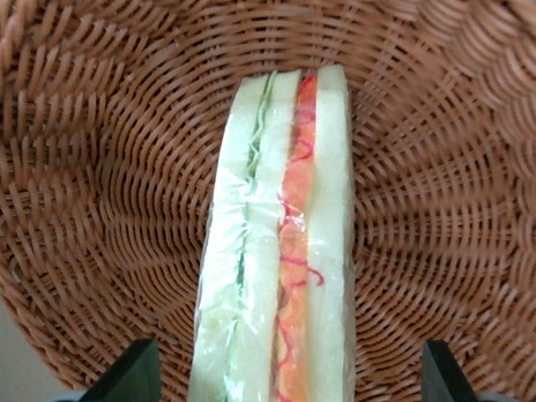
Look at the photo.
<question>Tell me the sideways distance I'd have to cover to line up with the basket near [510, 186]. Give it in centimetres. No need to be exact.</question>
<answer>right by 10 cm</answer>
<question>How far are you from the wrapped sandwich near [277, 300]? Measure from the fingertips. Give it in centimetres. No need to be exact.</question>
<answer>3 cm</answer>
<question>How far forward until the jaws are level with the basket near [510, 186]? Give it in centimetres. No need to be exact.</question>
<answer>5 cm</answer>
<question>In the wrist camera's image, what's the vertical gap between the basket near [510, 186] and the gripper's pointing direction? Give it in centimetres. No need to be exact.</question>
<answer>up by 5 cm</answer>
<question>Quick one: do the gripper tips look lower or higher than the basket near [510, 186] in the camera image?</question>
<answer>lower</answer>
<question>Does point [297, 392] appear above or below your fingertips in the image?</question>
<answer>below</answer>
